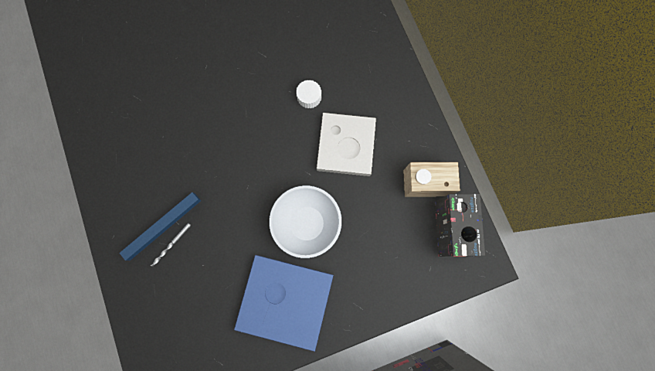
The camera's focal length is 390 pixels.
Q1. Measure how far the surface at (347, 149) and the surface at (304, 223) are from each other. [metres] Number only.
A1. 0.129

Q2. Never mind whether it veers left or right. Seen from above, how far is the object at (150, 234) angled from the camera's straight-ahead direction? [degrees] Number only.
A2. 47

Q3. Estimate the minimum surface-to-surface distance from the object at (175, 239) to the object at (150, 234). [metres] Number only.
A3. 0.014

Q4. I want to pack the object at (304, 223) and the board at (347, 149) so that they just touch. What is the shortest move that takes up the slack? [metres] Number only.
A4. 0.037

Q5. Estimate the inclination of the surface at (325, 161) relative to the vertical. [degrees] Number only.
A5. 90

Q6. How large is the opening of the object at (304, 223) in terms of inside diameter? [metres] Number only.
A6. 0.093

